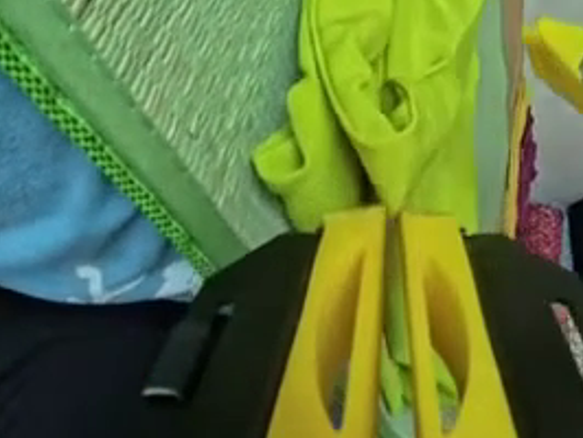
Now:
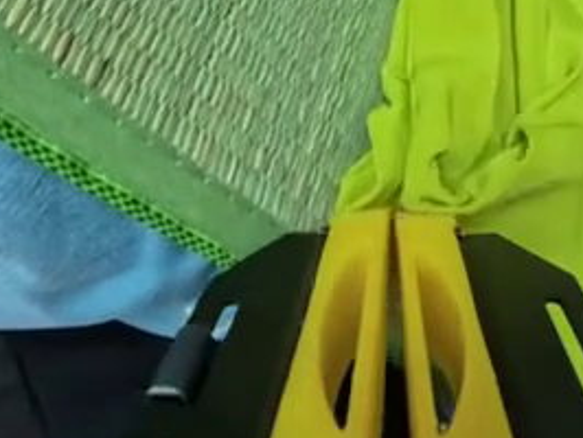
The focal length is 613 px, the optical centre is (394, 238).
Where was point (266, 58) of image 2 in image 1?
[209, 32]
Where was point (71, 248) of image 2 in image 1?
out of view
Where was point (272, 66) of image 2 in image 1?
[212, 42]
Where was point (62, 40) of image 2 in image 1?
out of view
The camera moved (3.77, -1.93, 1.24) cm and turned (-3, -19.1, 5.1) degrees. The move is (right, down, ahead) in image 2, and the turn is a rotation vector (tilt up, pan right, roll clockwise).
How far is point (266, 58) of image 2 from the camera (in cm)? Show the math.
Match in image 1: (209, 32)
Lens distortion: too large to triangulate
Depth ≈ 18.4 cm
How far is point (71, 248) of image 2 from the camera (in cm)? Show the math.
Match in image 1: out of view, so can't triangulate
Depth ≈ 16.7 cm
